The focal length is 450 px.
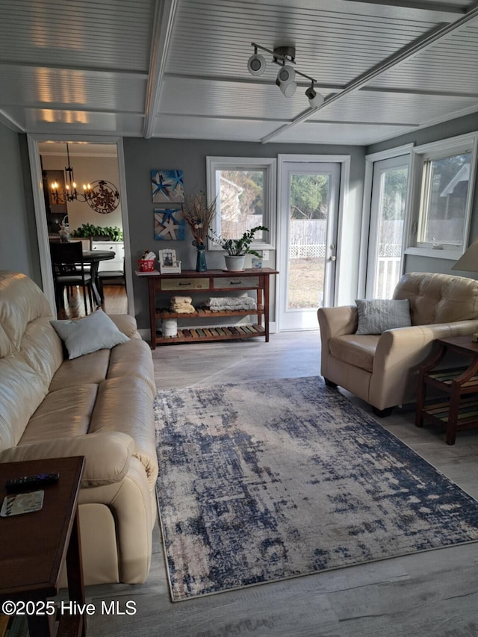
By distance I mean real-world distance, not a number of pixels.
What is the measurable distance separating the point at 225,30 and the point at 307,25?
15.1 inches

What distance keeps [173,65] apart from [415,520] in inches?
106

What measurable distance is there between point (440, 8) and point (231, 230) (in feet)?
11.6

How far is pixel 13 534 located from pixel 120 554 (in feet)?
2.27

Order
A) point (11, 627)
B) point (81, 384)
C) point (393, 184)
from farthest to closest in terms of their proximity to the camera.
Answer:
1. point (393, 184)
2. point (81, 384)
3. point (11, 627)

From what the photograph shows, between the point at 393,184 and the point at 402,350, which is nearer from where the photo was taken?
the point at 402,350

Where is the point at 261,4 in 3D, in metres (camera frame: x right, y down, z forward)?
(0.10, -1.33, 1.88)

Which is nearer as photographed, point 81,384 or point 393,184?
point 81,384

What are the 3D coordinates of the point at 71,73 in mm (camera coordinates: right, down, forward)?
(-995, -1454, 2643)

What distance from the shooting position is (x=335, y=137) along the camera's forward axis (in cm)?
492

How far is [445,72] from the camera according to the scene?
277 cm

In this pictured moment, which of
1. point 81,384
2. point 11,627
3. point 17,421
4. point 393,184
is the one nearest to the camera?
point 11,627

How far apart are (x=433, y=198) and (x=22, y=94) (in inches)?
145

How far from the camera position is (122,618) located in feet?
5.22

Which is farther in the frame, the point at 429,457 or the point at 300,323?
the point at 300,323

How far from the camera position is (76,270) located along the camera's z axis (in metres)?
6.44

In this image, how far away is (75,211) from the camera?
9344 mm

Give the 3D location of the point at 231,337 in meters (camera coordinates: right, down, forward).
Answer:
(-0.09, 0.21, 5.08)

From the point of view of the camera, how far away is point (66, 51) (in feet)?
7.61

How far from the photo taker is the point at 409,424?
3086 millimetres

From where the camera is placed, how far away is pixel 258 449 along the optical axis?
2.71 m

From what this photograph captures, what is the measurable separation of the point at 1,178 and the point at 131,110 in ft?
4.17

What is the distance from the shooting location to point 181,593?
1689 millimetres
